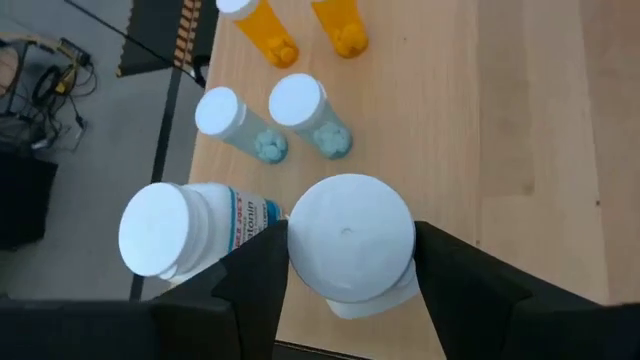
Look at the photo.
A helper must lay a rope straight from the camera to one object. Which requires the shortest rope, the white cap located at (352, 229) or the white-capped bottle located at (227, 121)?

the white cap

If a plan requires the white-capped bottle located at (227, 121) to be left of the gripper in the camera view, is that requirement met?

yes

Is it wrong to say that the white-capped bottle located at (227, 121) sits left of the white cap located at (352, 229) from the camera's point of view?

no

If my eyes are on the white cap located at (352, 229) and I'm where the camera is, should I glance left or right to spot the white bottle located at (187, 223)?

left

